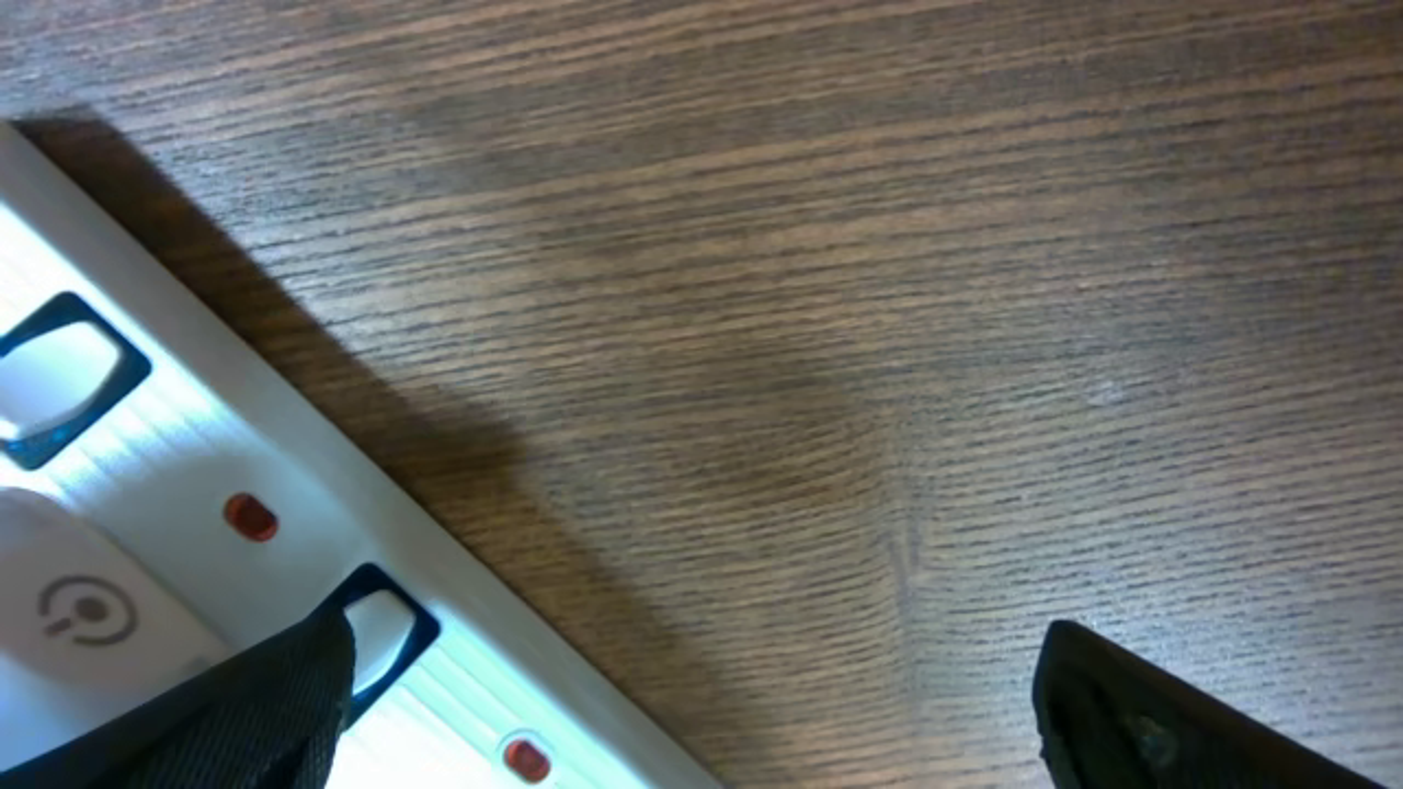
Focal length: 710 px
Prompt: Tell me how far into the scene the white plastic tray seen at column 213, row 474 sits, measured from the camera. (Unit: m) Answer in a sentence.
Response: The scene depth at the white plastic tray seen at column 213, row 474 is 0.099m.

